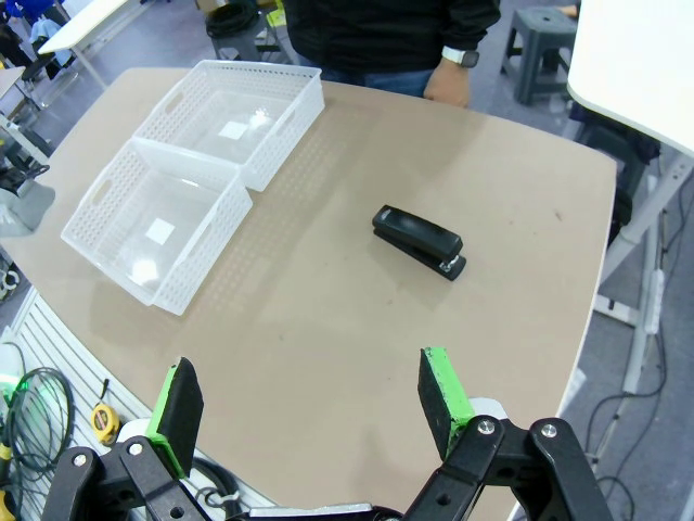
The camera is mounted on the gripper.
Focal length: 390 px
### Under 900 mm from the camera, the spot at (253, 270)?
Yes

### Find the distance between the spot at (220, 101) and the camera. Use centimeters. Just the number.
68.5

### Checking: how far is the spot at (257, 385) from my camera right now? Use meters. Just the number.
0.441

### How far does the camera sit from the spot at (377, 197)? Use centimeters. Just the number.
51.9

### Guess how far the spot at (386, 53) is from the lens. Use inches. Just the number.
24.3

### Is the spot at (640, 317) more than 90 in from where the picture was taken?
No

